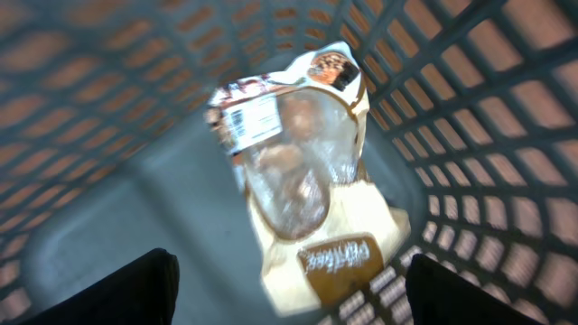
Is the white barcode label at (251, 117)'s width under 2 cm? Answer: nope
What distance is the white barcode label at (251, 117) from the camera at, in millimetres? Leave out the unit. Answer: 257
